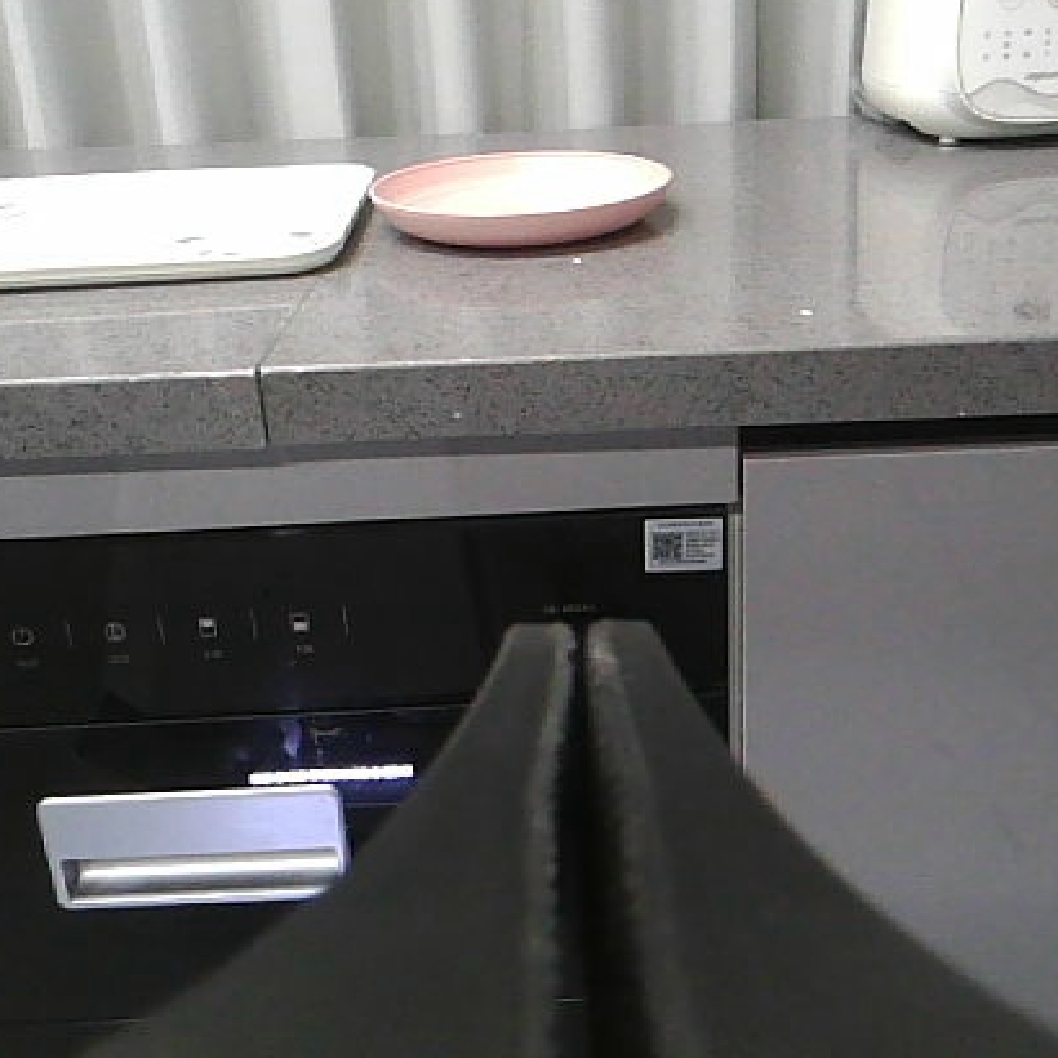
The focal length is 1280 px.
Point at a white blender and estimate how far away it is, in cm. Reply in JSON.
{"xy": [1010, 6], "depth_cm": 94.1}
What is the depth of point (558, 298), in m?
0.68
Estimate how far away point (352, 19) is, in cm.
116.6
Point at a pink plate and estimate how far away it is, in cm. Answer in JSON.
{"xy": [522, 181], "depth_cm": 89.9}
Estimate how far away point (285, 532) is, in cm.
63.8
